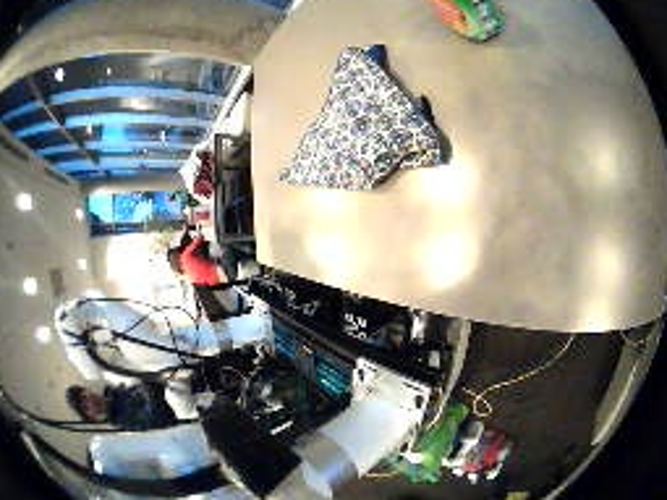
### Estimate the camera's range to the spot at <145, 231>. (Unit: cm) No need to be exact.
439 cm.

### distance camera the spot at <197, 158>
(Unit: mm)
1377 mm.

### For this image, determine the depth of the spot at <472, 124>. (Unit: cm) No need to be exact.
20 cm.

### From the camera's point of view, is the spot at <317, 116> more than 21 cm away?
Yes.

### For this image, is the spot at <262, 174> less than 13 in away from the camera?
No.

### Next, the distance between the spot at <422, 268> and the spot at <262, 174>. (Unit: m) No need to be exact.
0.59 m.

